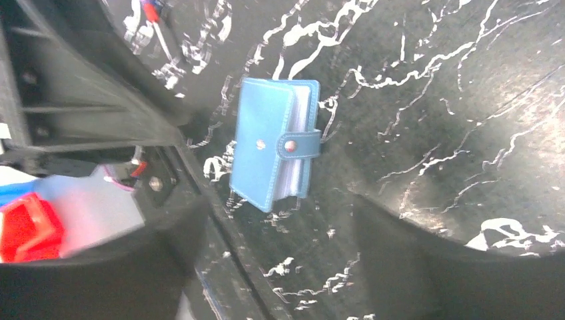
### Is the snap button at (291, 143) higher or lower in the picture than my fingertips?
higher

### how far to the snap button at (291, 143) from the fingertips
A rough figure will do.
8 centimeters

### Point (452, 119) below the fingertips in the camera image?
no

